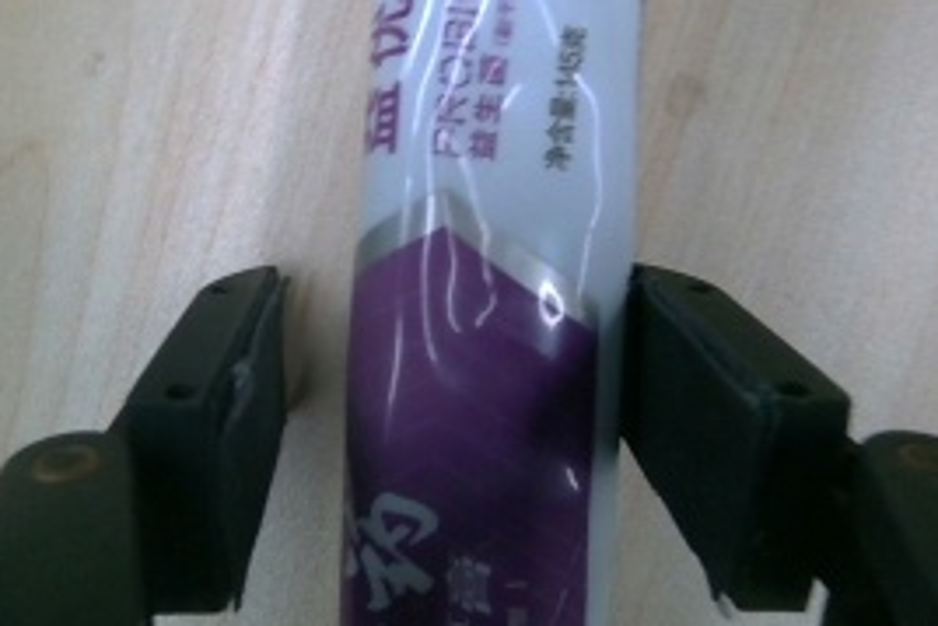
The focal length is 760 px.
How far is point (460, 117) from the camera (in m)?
0.075
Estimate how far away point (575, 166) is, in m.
0.076
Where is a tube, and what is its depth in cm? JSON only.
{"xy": [481, 330], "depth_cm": 7.4}
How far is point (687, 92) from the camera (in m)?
0.110
